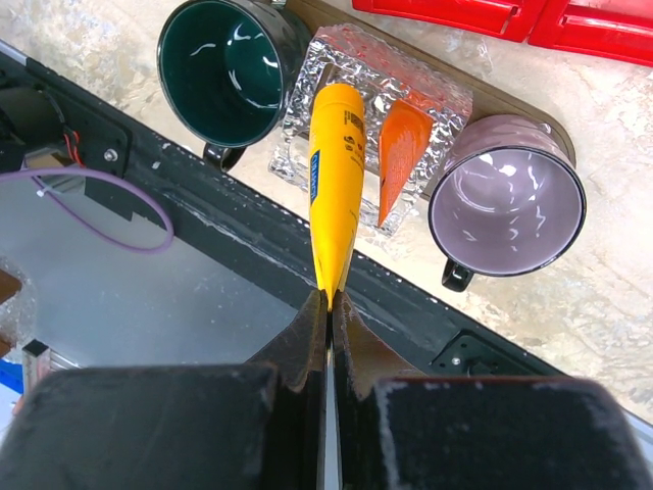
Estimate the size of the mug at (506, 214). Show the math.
Actual size ≈ 10.8 cm
Edges: (480, 120), (523, 272)
Size in the image = √((523 − 480)² + (272 − 120)²) = 158 px
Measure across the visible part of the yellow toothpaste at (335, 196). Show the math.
Actual size ≈ 2.1 cm
Edges: (311, 195), (360, 198)
Size in the image = √((360 − 311)² + (198 − 195)²) = 49 px
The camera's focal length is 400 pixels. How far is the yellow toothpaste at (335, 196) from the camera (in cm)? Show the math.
Depth = focal length × actual size ÷ size in the image = 400 × 2.1 ÷ 49 = 17.1 cm
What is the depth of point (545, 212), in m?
0.274
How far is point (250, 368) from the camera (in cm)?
3.4
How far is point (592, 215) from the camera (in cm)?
33.7
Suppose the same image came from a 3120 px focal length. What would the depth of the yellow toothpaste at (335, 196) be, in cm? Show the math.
Depth = focal length × actual size ÷ size in the image = 3120 × 2.1 ÷ 49 = 133.7 cm
